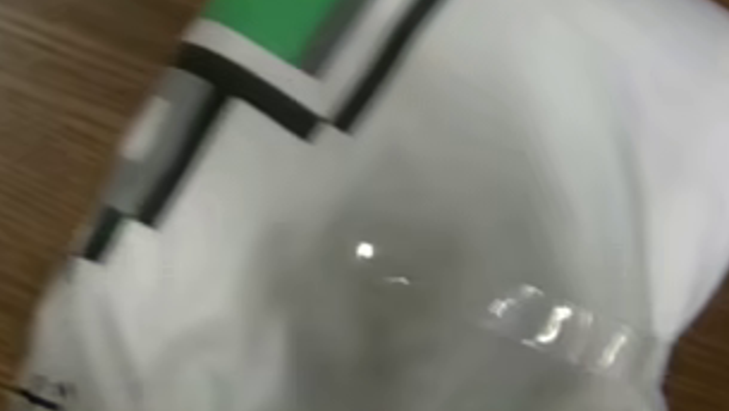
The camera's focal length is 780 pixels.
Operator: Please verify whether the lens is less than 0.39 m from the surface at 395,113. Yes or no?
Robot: Yes
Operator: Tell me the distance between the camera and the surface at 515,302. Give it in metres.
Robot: ~0.180 m
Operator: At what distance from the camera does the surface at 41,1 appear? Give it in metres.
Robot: ~0.178 m
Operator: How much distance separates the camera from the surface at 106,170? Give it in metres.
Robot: ~0.188 m
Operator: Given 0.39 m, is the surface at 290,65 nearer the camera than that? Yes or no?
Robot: Yes
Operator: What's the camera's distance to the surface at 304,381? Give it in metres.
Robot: ~0.170 m
